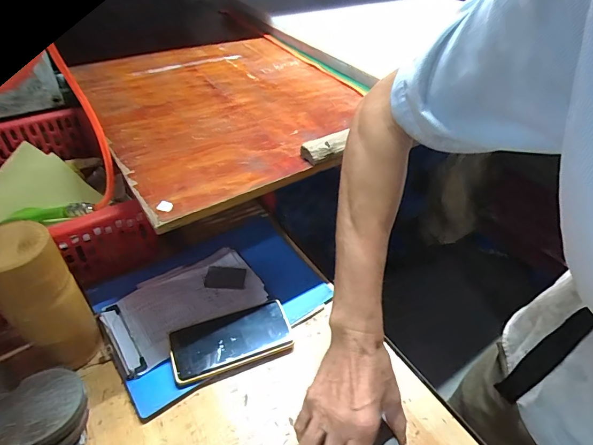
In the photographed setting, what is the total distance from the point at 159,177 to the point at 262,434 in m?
0.342

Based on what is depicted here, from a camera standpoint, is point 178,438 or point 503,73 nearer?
point 503,73

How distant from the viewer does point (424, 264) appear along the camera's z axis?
1.675 meters

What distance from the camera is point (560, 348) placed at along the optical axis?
0.432m

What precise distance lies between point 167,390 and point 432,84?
0.460 m

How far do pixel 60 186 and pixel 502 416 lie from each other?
2.648ft

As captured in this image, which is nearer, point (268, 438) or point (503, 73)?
point (503, 73)

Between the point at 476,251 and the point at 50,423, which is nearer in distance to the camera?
the point at 50,423

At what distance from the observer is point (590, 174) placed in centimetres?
23.2

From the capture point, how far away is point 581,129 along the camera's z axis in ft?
0.736

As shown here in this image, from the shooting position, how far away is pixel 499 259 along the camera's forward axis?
5.342 ft

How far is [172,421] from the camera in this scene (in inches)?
17.80

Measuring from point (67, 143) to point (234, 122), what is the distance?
0.370 metres

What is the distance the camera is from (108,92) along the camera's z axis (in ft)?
2.054

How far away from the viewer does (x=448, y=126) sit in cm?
31.5

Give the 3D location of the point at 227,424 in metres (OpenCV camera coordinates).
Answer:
(-0.085, 0.248, 0.453)

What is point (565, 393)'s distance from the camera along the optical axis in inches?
17.46

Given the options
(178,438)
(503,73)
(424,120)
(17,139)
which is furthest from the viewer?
(17,139)

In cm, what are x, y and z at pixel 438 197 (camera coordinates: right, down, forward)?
(69.3, -12.4, 179.8)

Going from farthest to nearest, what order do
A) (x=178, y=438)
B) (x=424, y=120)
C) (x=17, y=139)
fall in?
(x=17, y=139) > (x=178, y=438) > (x=424, y=120)

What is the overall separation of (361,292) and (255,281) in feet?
0.843

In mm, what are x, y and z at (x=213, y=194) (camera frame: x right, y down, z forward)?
(-101, -34, 448)

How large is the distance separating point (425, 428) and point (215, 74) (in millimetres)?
691
